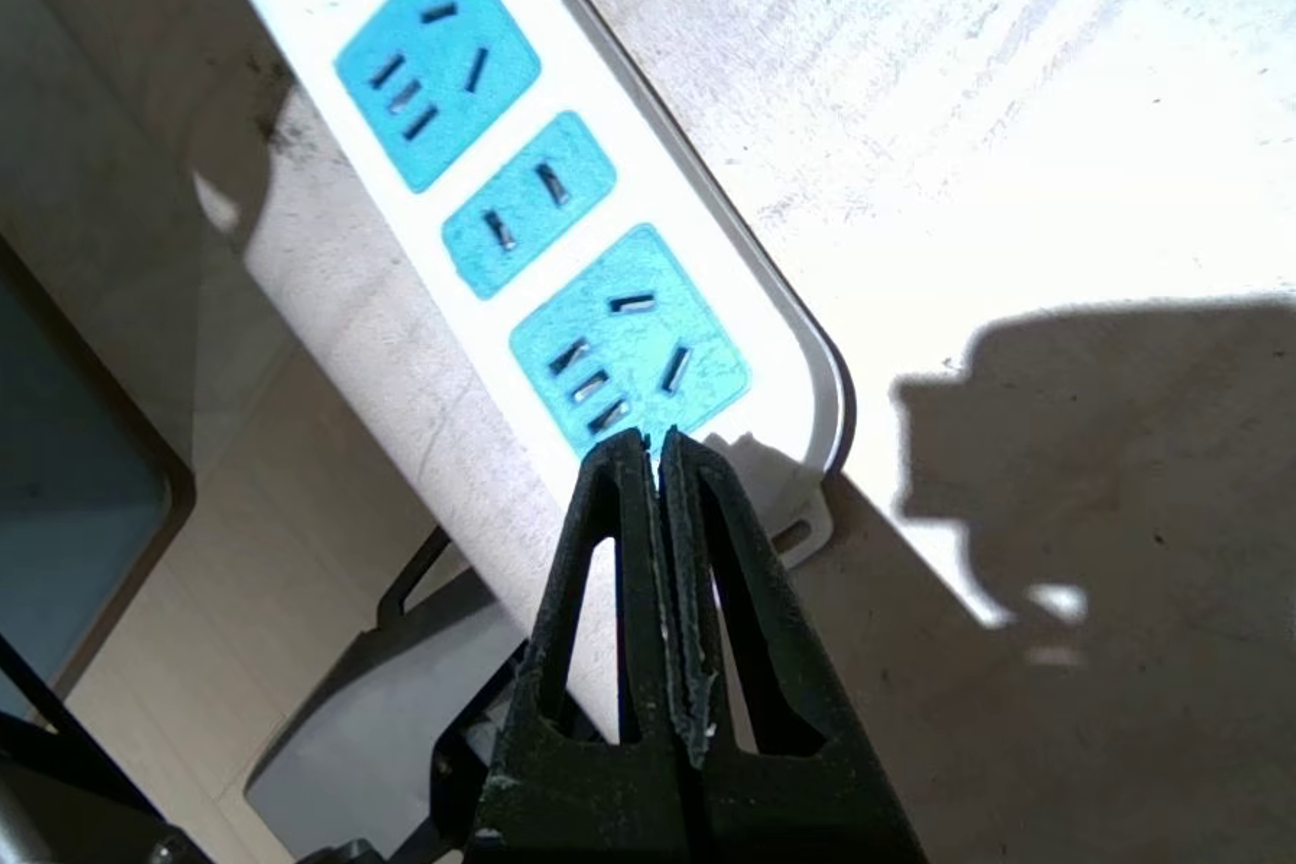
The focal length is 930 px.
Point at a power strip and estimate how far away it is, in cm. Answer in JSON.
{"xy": [629, 321], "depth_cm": 17.0}
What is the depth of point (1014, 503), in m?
0.157
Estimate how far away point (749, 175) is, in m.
0.173
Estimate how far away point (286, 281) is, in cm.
22.3
